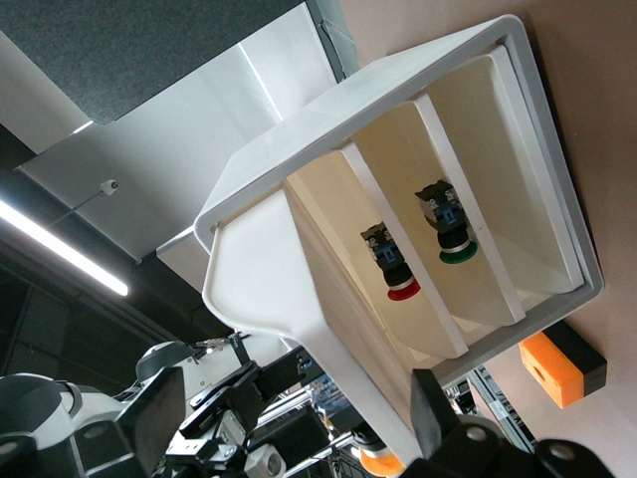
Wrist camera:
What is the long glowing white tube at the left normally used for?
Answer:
It is a light used to illuminate the room.
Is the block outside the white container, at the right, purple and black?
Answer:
No, that block is orange and black, not purple and black.
How far does pixel (286, 209) lie from the point of view of this shot? Round it.
Answer:
Approximately 27 cm
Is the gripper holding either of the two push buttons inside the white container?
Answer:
No, both push buttons are resting in the container, away from the gripper's fingers.
